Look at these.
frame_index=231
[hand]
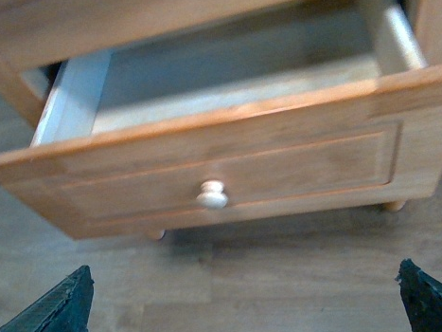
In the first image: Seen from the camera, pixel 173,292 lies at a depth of 0.635 m.
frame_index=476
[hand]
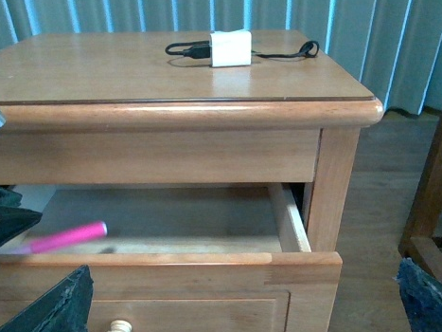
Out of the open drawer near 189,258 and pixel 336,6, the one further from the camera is pixel 336,6.
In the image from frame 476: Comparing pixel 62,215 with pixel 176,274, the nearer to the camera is pixel 176,274.
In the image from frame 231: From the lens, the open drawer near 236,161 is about 0.304 m away.
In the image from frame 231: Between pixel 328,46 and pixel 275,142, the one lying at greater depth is pixel 328,46.
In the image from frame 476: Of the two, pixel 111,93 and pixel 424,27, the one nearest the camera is pixel 111,93.
